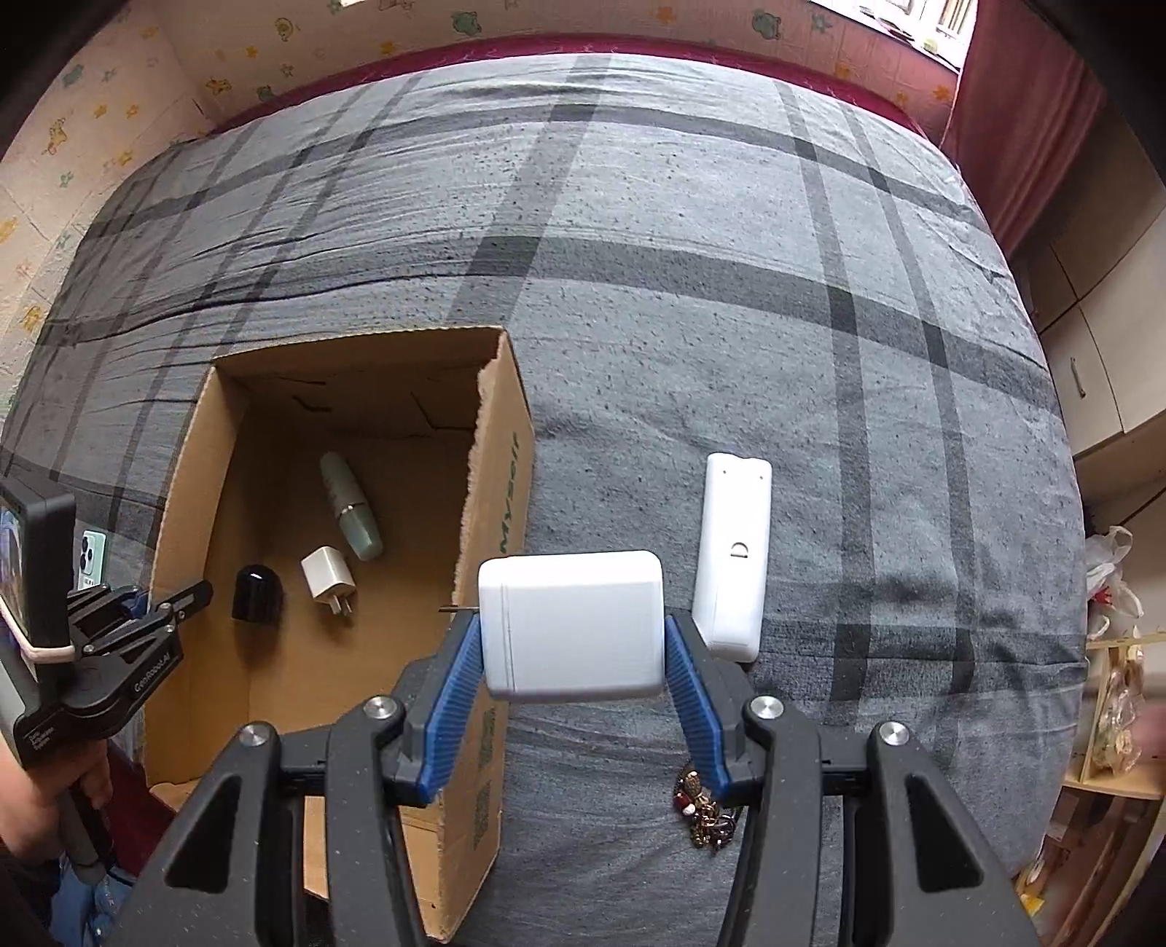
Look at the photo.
The cardboard box at column 427, row 416 is the target. Which way does the dark strip at column 852, row 636 have to move in the image to reach it, right or left? left
Picture-wise, does getting the cardboard box at column 427, row 416 to the white charger plug at column 568, row 626 require moving it down or up? down
Which horizontal direction does the dark strip at column 852, row 636 take toward the white charger plug at column 568, row 626 in this image, right or left? left
Is the white charger plug at column 568, row 626 narrow enough to fit between the fingers when they open to 4 in? yes
